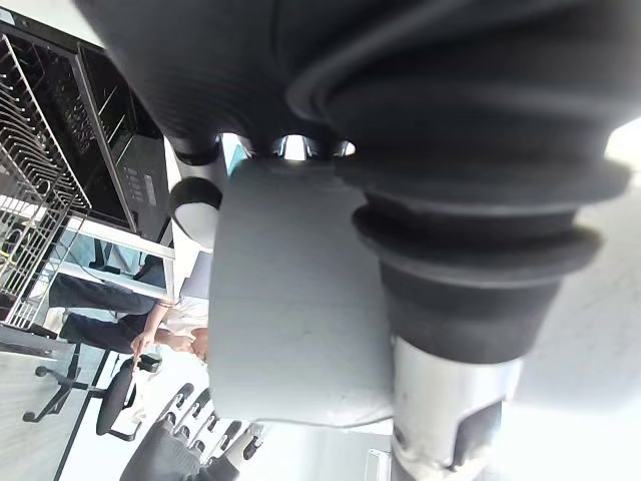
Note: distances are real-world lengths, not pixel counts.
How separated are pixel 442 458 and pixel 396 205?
6.0 cm

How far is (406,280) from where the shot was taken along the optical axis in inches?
2.45

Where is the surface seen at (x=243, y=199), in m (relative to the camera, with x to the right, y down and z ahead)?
(-0.024, -0.014, 0.086)

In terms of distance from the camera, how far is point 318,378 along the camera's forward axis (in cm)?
7.9

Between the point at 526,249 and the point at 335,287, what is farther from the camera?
the point at 335,287

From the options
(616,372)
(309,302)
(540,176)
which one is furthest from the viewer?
(616,372)

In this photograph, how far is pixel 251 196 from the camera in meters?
0.09

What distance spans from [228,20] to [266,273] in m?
0.05

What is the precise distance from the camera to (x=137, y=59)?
0.207 feet

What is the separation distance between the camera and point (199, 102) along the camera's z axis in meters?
0.07

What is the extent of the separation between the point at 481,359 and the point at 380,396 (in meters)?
0.03

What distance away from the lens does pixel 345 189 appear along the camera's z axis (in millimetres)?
86

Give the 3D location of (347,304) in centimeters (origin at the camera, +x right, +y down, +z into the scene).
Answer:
(0.5, 1.4, 7.7)

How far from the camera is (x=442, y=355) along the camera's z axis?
64 mm

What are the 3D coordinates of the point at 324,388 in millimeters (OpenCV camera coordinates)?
(-1, 36, 80)

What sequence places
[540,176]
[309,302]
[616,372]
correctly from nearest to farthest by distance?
[540,176], [309,302], [616,372]

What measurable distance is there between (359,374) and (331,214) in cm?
4.2

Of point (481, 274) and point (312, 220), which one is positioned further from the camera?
point (312, 220)

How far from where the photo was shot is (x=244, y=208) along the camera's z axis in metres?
0.09

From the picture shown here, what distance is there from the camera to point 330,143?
9.2 centimetres

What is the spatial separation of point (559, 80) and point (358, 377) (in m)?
0.07

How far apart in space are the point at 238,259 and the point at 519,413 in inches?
5.16
